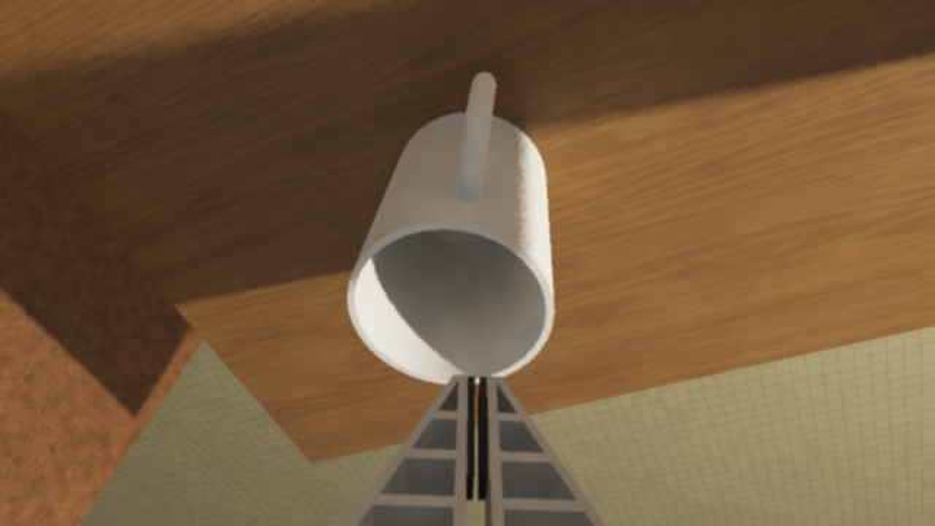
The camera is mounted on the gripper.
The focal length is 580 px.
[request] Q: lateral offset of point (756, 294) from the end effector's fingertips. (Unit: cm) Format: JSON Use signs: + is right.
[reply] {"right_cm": 17.0}
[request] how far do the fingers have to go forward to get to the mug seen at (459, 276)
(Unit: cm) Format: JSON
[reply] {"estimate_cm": 14.7}
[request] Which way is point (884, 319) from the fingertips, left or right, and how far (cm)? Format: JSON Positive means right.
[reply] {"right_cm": 25.0}
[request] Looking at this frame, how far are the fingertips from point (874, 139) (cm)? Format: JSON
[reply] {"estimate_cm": 26.3}
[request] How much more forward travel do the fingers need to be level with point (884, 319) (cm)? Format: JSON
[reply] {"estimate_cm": 16.6}
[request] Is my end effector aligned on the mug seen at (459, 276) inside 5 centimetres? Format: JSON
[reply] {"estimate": false}
